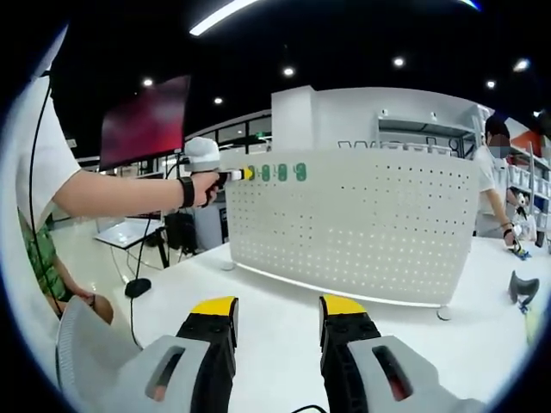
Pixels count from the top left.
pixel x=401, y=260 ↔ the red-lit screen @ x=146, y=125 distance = 1.00 m
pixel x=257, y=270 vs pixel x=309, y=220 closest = pixel x=309, y=220
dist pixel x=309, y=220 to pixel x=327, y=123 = 2.71 m
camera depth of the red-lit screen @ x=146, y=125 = 0.56 m
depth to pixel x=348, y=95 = 2.34 m
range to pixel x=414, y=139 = 1.95 m
